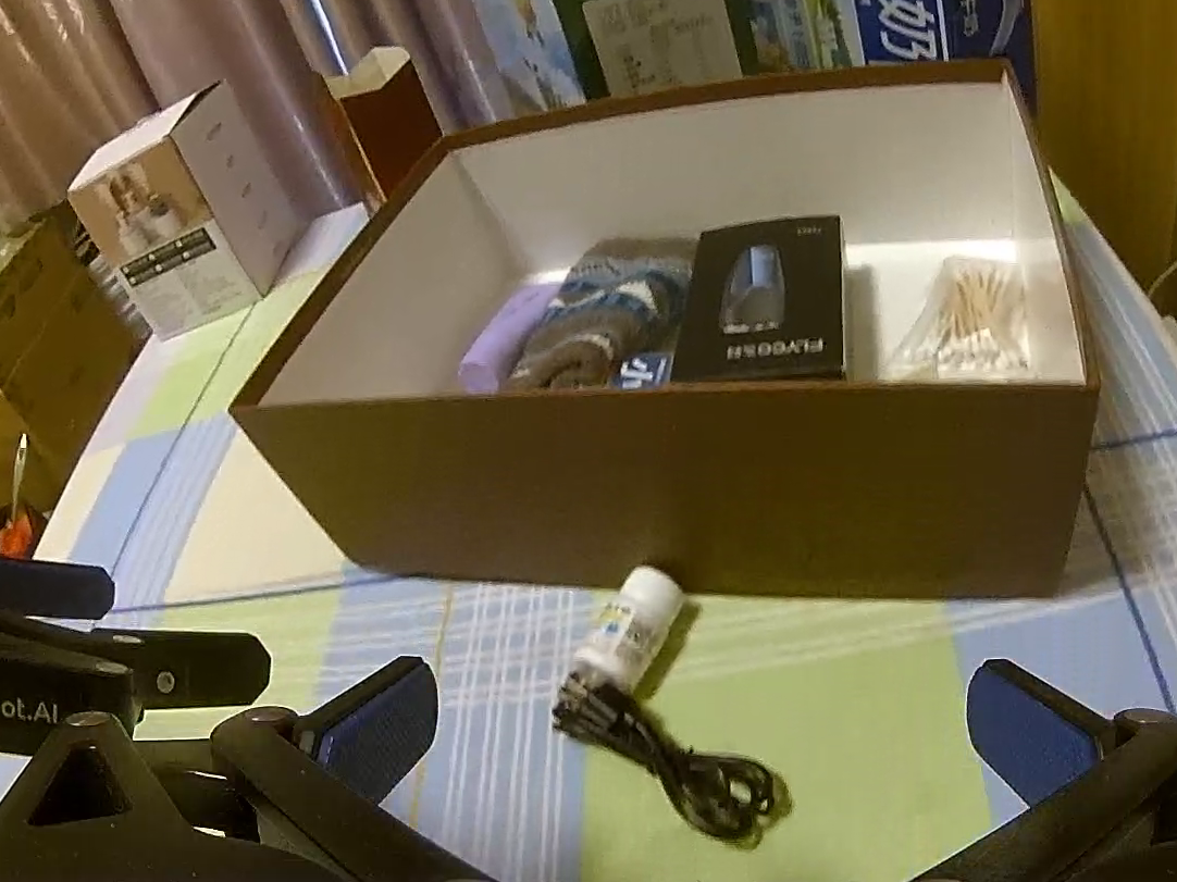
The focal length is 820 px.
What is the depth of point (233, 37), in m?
1.21
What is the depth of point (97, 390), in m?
1.15
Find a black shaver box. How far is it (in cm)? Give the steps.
Location: (768, 285)
Edge pixels: (688, 299), (844, 297)
Apparent size = √((844 - 688)² + (299 - 297)²) = 156 px
Real size ≈ 7.8 cm
Distance from the camera = focal length · real size / apparent size = 820 · 7.8 / 156 = 41.0 cm
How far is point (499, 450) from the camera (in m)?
0.29
